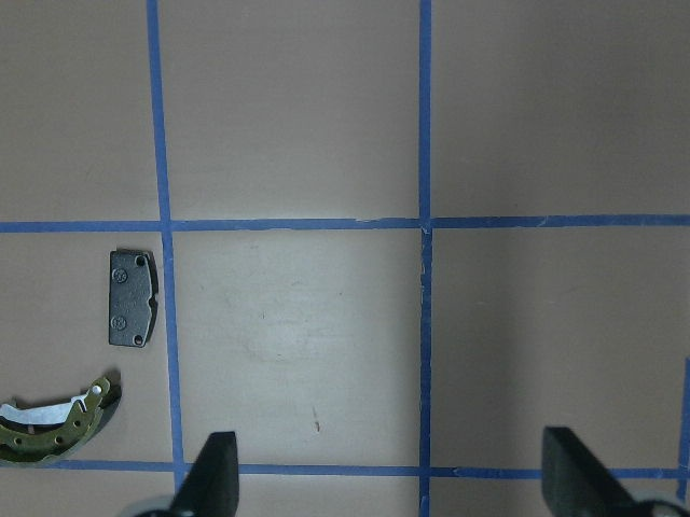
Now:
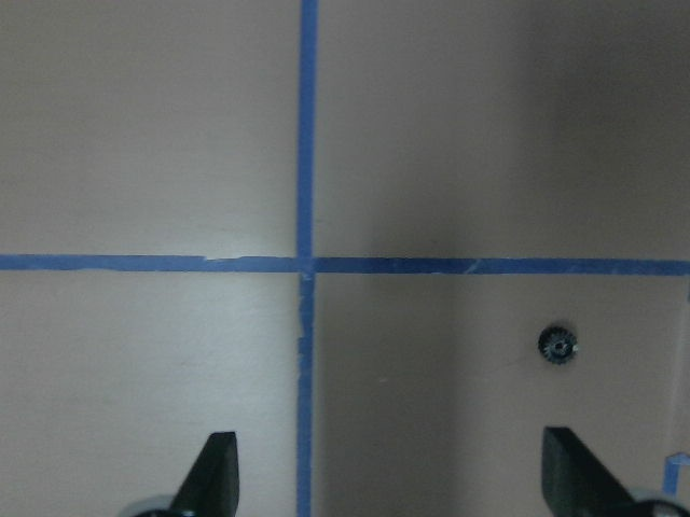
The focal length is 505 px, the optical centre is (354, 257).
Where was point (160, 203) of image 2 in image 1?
[326, 181]
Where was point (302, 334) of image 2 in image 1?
[424, 271]
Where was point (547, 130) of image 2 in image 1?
[593, 126]
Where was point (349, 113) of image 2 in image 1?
[458, 118]
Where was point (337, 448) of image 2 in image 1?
[446, 355]
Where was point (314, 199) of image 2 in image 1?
[432, 177]
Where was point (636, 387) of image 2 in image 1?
[661, 307]
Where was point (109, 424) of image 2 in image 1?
[284, 340]
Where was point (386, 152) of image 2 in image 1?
[482, 143]
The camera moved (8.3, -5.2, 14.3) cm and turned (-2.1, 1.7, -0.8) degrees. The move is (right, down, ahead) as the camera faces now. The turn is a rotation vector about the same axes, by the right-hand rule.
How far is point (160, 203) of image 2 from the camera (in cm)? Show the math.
In image 1: (326, 181)
Lens distortion: small
Corrected for the turn = (326, 181) rotated by (2.1, -1.7, 0.8) degrees = (312, 161)
Disparity in x = 312 - 160 = 152 px
Pixels from centre = 312 - 354 = -42 px
Depth = (focal length * move right - pixels from centre * move ahead) / disparity = (505 * 8.3 - (-42) * 14.3) / 152 = (4191.5 - (-600.6)) / 152 = 4792.1 / 152 = 31.5 cm
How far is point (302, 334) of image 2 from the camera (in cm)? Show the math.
In image 1: (424, 271)
Lens distortion: small
Corrected for the turn = (424, 271) rotated by (2.1, -1.7, 0.8) degrees = (409, 253)
Disparity in x = 409 - 302 = 107 px
Pixels from centre = 409 - 354 = 55 px
Depth = (focal length * move right - pixels from centre * move ahead) / disparity = (505 * 8.3 - 55 * 14.3) / 107 = (4191.5 - 786.5) / 107 = 3405 / 107 = 31.8 cm
